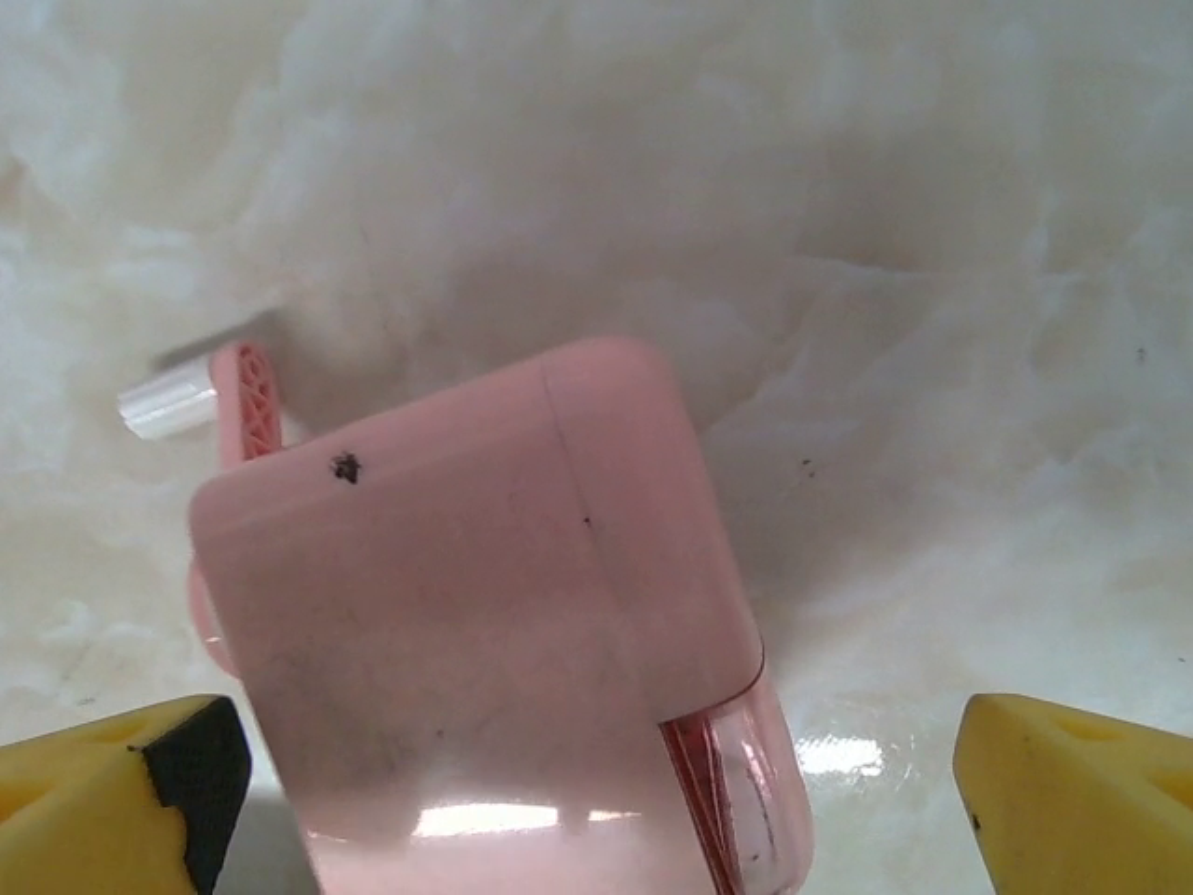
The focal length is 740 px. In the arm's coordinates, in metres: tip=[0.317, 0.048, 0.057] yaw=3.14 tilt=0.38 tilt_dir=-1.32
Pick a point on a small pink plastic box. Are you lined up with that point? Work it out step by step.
Small pink plastic box: at (487, 618)
Where the gripper would land: (601, 732)
Gap right in the image: about -0.013 m
Gap up in the image: about 0.016 m
Image right, in the arm's axes = (cos(yaw), sin(yaw)) = (cos(3.14), sin(3.14)) = (-1.000, 0.002)
Image up, in the arm's axes = (-sin(yaw), cos(yaw)) = (-0.002, -1.000)
Move = gap right * image right + gap up * image up = -0.013 * (-1.000, 0.002) + 0.016 * (-0.002, -1.000) = (0.013, -0.016) m
Goal = tip + move = (0.317, 0.048) + (0.013, -0.016) = (0.330, 0.032) m
Length of the move = sqrt(0.013^2 + (-0.016)^2) = 0.021 m
Lined up (within 0.02 m)? 0.021 >= 0.02, so no
